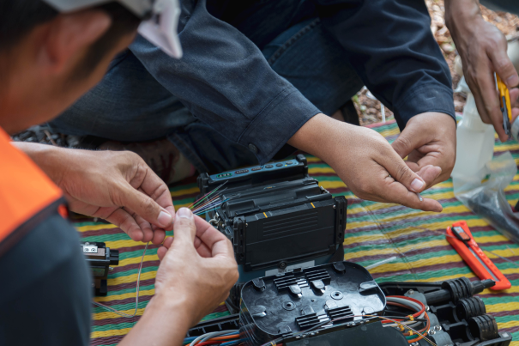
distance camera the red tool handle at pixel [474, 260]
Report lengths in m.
1.115 m
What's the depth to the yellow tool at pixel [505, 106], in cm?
109.4 cm
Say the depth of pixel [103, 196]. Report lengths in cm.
92.4 cm
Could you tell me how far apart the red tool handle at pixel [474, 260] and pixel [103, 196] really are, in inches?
22.3 in
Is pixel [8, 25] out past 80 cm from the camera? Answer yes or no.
no
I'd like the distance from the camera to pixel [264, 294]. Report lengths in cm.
89.2 cm
